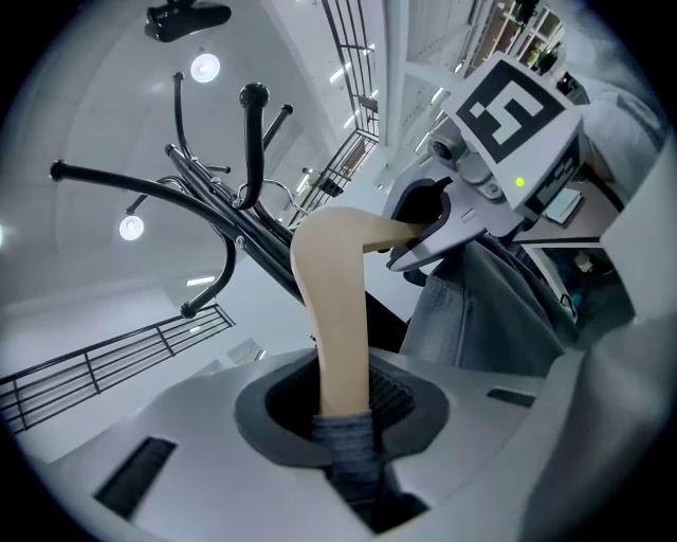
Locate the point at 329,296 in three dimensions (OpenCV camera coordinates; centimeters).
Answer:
(-0.5, 1.6, 9.4)

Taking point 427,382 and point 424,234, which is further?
point 424,234

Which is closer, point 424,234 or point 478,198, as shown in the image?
point 478,198

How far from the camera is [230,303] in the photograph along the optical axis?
311.2 cm

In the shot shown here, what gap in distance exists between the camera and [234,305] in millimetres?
3083

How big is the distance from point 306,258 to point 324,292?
24 millimetres

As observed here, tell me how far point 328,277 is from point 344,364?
0.168ft

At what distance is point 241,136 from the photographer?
9.892 feet

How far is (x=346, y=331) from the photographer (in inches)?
3.38

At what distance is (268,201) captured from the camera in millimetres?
5264

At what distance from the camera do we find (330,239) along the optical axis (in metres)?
0.11

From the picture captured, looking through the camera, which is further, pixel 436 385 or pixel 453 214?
pixel 453 214

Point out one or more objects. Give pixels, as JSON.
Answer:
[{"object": "garment", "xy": [475, 307]}]

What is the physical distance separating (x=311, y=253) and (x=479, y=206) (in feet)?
0.41

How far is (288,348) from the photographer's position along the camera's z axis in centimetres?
277.7

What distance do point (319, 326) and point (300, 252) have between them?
4.7 centimetres

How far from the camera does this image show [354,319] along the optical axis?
90 mm

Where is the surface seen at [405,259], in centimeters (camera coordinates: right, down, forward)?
(6.6, -1.1, 14.9)
